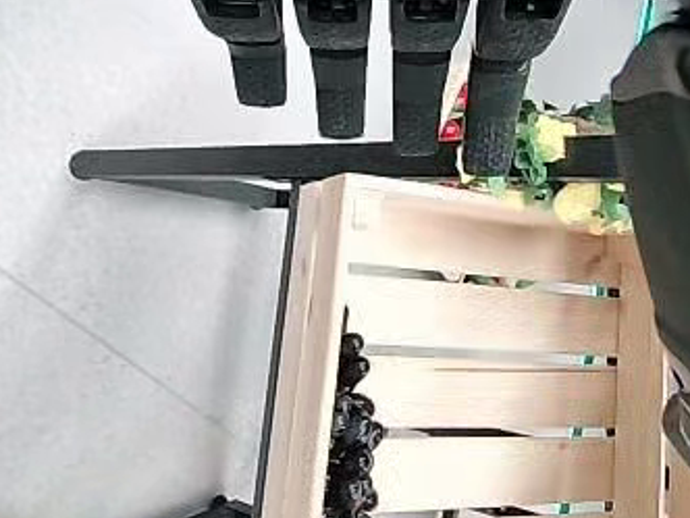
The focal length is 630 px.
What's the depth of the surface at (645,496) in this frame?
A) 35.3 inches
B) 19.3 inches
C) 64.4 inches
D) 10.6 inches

B)

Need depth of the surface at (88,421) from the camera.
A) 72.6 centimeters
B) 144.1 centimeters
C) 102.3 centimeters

A)

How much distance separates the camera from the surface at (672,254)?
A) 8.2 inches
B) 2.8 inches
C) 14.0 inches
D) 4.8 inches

B)

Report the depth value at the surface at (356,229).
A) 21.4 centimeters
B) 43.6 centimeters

B)

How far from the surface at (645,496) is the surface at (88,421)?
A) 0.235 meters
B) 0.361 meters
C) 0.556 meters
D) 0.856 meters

C)

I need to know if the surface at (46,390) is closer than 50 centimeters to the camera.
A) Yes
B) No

B)

